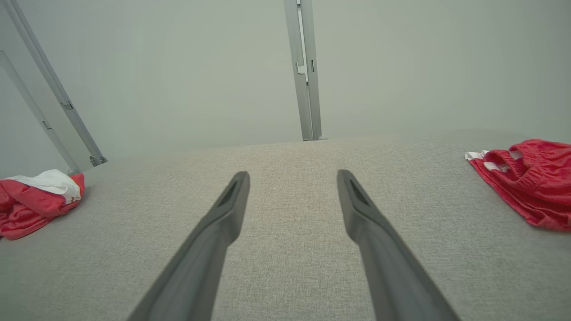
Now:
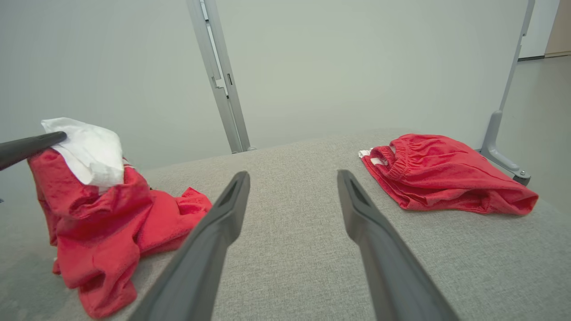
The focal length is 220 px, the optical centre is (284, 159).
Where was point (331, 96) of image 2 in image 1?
[420, 89]
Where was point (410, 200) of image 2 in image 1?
[544, 217]
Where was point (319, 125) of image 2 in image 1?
[400, 121]
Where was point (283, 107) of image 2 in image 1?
[363, 97]
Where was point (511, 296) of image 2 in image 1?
out of view
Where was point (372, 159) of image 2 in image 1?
[485, 164]
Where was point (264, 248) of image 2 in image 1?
hidden
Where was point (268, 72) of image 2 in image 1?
[353, 59]
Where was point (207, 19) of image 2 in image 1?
[299, 4]
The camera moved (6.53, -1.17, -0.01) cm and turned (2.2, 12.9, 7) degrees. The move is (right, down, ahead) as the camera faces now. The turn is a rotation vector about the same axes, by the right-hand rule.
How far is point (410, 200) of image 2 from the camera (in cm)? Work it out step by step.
Match in image 1: (544, 217)
Lens distortion: too large to triangulate
Depth ~ 25.8 cm
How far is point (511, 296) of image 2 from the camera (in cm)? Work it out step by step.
Match in image 1: out of view, so can't triangulate
Depth ~ 16.7 cm
